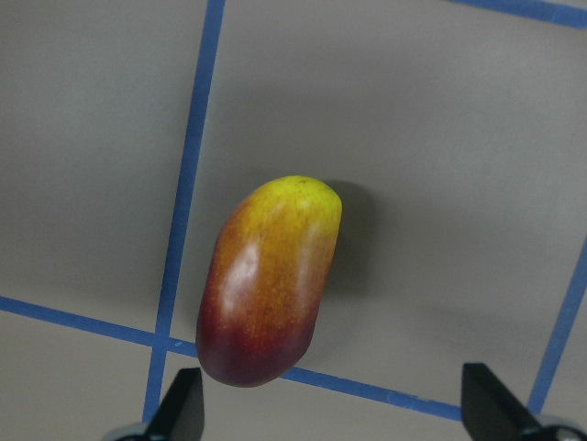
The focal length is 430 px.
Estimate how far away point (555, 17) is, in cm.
22.2
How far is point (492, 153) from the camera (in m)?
0.24
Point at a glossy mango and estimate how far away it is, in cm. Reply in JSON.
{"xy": [269, 280], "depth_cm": 20.1}
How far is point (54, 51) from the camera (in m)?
0.25
